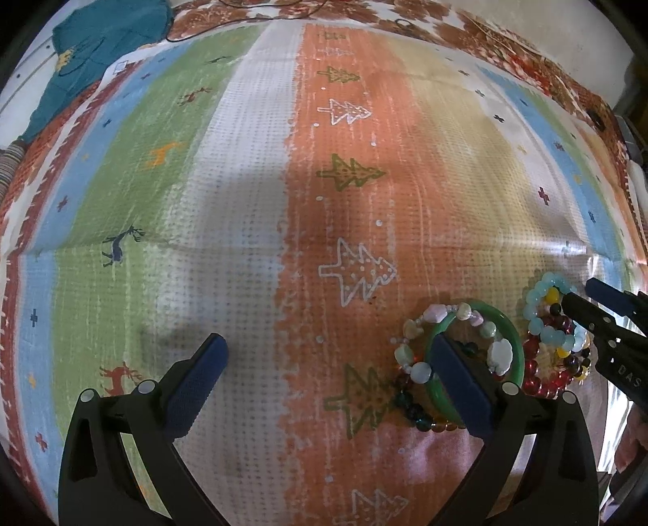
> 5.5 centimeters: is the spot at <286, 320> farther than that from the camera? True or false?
true
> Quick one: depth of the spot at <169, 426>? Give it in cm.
about 5.1 centimeters
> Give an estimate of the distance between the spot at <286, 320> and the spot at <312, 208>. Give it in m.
about 0.063 meters
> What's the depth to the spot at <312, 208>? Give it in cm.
about 13.7 centimeters
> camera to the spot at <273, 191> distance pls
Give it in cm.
about 13.8 centimeters
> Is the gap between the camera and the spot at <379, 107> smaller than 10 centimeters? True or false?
false
